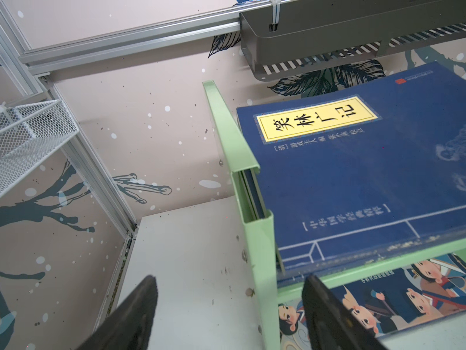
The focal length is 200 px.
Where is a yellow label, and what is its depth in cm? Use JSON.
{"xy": [287, 124], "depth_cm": 16.2}
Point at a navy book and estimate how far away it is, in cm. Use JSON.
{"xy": [384, 158], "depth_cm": 13.2}
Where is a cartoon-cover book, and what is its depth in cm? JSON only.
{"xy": [397, 299], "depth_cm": 21.3}
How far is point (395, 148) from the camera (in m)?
0.135
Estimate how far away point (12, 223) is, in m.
0.315
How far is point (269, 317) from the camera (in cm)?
13.2
